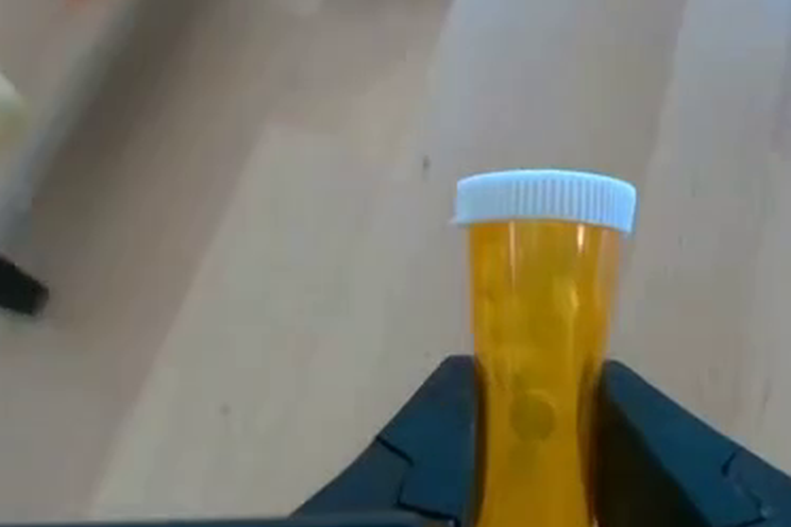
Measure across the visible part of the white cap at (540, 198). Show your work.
Actual size ≈ 2.8 cm
Endpoints: (455, 194), (635, 203)
Size in the image = sqrt((635 - 455)^2 + (203 - 194)^2) = 180 px
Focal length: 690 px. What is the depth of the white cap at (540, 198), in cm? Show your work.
Distance = focal length * actual size / size in the image = 690 * 2.8 / 180 = 10.7 cm
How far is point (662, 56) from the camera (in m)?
0.289
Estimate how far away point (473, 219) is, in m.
0.107
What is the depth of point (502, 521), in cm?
10.1
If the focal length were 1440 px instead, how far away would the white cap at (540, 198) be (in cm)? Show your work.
Distance = focal length * actual size / size in the image = 1440 * 2.8 / 180 = 22.4 cm
